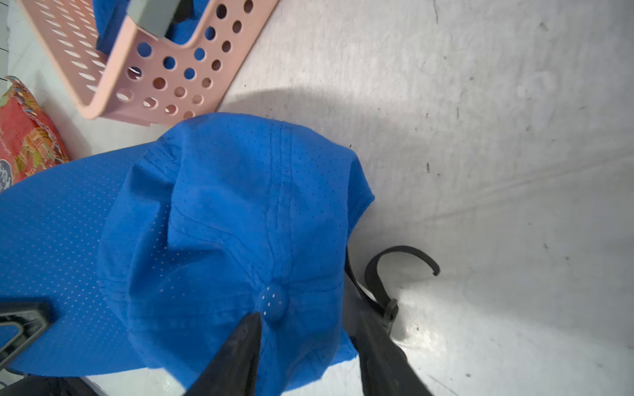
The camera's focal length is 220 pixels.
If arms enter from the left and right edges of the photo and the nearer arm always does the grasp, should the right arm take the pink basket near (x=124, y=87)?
no

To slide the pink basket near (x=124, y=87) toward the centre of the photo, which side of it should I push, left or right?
left

